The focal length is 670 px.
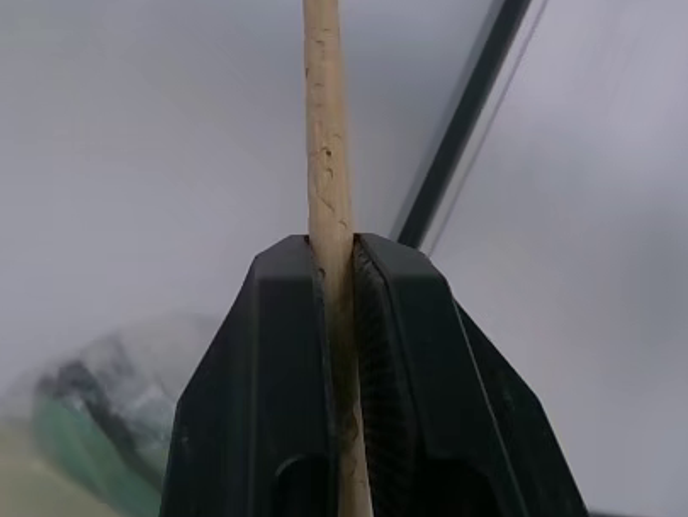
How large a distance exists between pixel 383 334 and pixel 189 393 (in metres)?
0.021

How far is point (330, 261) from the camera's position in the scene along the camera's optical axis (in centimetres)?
9.1

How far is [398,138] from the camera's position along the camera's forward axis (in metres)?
0.798

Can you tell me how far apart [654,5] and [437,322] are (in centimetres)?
92.5

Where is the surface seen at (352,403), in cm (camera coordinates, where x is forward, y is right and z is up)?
(8.8, 0.1, -1.8)

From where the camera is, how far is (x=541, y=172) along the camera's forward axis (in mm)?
875

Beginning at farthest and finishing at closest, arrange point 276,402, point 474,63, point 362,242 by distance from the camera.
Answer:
point 474,63, point 362,242, point 276,402

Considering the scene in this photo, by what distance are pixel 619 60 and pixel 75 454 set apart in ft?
2.510

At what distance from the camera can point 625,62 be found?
866 millimetres

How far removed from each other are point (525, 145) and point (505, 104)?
0.197 feet

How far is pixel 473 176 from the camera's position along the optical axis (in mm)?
844

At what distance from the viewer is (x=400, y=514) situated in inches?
2.62

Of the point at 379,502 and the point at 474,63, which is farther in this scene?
the point at 474,63

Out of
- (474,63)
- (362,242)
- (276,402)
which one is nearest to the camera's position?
(276,402)

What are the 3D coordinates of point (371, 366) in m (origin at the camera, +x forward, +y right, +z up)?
(0.079, 0.003, -0.012)

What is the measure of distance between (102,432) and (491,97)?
58.2cm

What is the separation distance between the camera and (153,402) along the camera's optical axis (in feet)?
1.740

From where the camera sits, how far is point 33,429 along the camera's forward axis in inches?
19.99

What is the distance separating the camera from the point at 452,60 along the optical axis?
0.795 m

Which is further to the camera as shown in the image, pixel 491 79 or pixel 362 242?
pixel 491 79

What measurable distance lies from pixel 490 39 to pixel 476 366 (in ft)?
2.618

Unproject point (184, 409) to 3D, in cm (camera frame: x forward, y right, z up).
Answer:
(6.5, -1.5, -1.4)

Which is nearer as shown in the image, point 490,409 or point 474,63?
point 490,409
